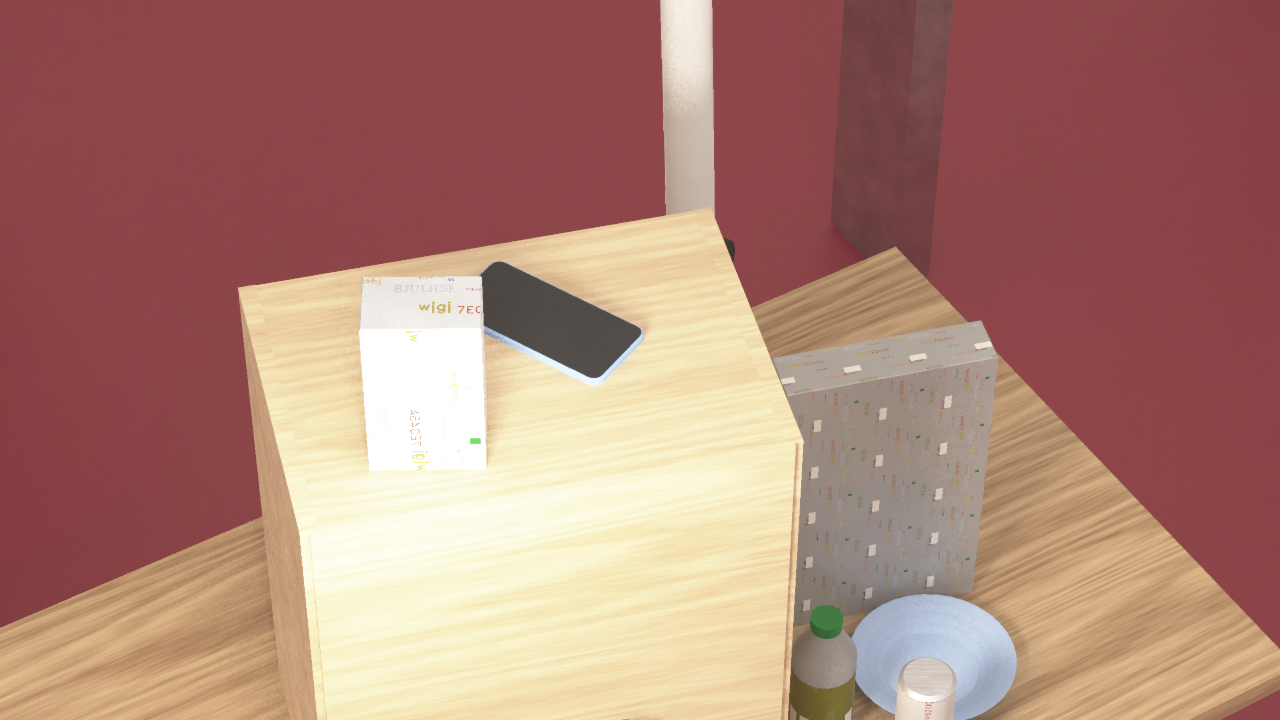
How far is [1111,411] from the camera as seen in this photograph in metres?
4.80

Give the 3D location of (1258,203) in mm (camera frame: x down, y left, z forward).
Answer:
(-230, -910, 5104)

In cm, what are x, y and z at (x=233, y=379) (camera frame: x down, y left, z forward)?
(2.7, 56.7, 483.8)

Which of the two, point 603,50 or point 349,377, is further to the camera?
point 603,50

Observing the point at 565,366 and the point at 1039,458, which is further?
the point at 1039,458

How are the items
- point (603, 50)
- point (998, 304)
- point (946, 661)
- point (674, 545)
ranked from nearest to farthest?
point (674, 545), point (946, 661), point (998, 304), point (603, 50)

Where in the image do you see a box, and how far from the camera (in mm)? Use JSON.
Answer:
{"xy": [424, 372], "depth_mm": 2737}

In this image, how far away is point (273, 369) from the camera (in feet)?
9.51

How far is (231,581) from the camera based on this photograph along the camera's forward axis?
3.41 m

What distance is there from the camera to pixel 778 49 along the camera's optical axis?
5.34m

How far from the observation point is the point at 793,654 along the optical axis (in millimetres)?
3199

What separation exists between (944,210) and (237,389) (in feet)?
3.52

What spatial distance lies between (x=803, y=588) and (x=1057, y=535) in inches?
11.44

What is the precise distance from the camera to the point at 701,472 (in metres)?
2.83

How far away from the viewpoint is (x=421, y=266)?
2.99 m

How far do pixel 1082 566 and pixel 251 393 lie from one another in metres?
0.89

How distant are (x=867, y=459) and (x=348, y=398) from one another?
0.58 metres

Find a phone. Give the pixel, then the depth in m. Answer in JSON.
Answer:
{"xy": [555, 324], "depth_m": 2.926}

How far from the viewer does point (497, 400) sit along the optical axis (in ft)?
9.43
